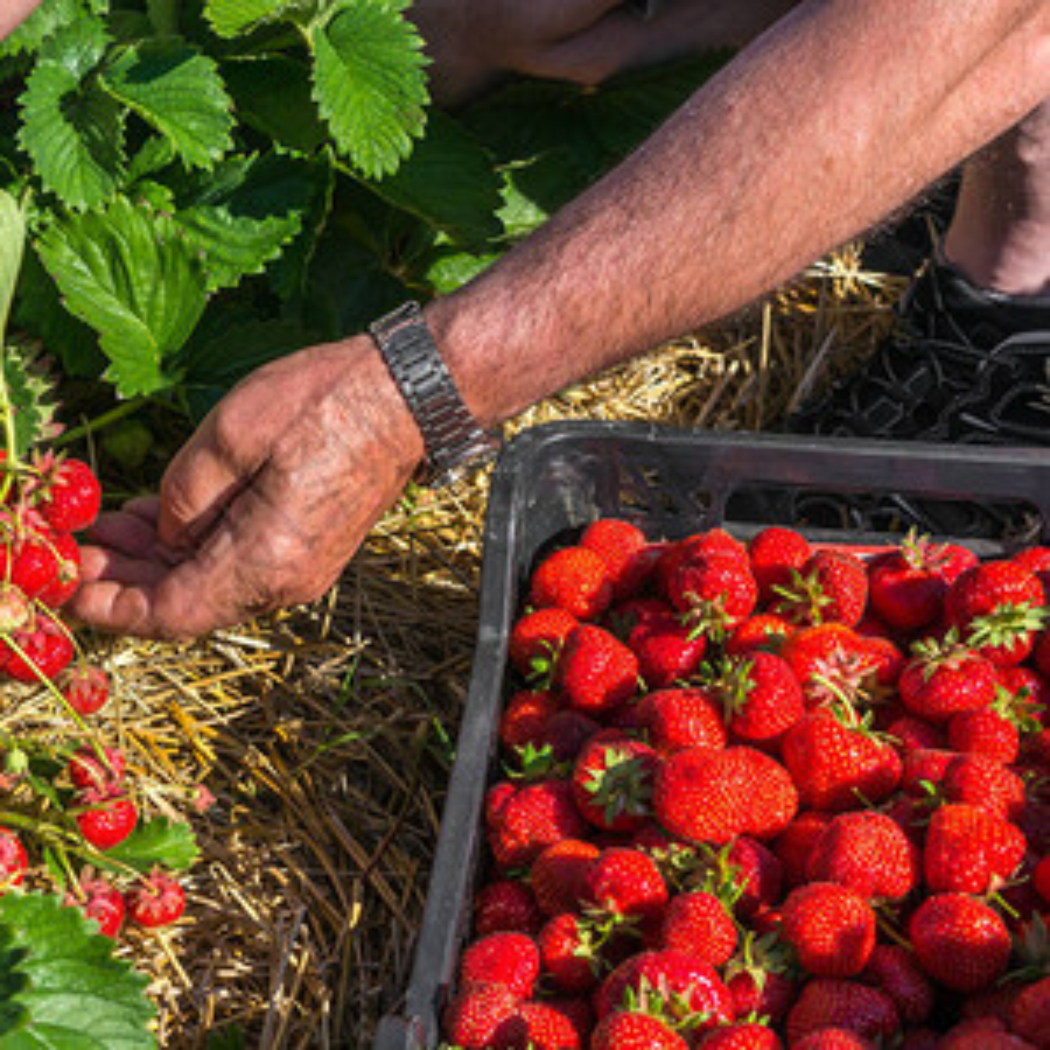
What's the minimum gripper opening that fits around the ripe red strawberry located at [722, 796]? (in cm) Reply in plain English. From the image, the width of the ripe red strawberry located at [722, 796] is estimated at 3.3 cm.
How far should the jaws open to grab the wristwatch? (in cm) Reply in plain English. From the image, the width of the wristwatch is estimated at 1.9 cm.
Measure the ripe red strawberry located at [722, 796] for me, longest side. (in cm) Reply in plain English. The physical length of the ripe red strawberry located at [722, 796] comes to roughly 4.9 cm.
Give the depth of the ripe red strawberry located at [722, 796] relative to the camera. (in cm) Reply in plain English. The distance between the camera and the ripe red strawberry located at [722, 796] comes out to 94.8 cm.
